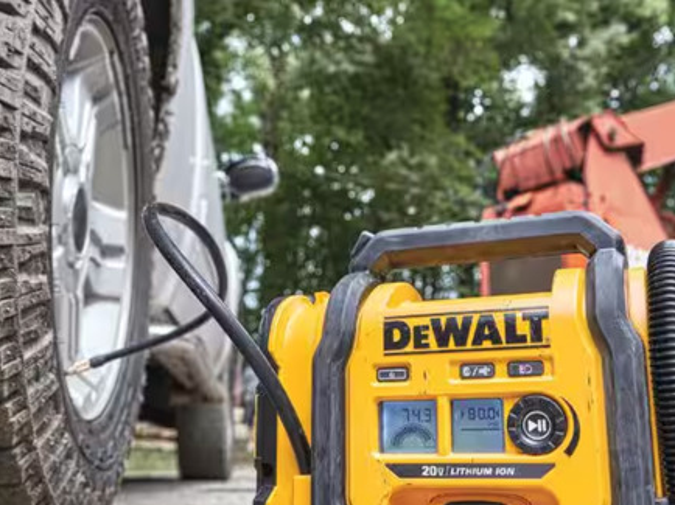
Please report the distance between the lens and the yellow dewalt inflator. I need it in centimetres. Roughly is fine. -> 80 cm
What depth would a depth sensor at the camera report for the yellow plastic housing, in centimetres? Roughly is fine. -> 82 cm
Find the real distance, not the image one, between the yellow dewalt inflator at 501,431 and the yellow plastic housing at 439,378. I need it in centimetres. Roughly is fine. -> 5 cm
